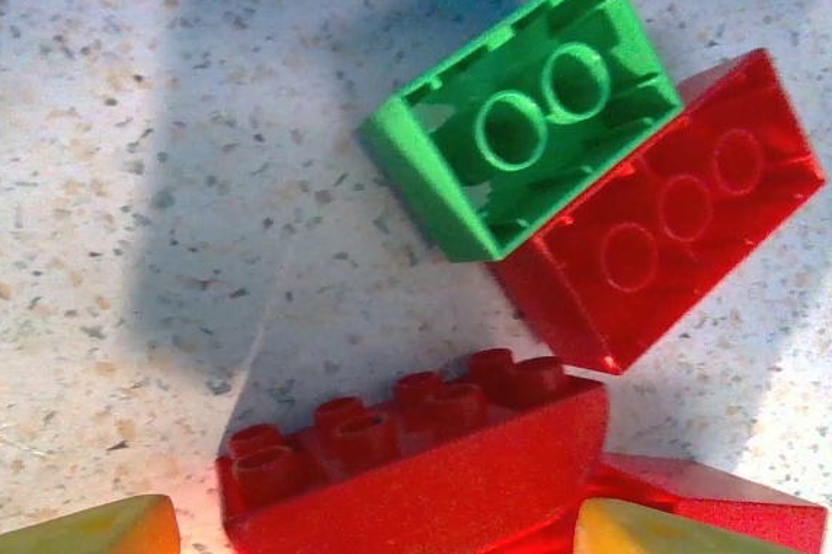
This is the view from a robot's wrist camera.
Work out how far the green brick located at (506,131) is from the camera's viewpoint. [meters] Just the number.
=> 0.099
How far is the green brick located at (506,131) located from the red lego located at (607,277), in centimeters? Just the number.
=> 3.1
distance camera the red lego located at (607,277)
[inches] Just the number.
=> 4.0
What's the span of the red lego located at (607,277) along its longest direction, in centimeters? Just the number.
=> 6.6
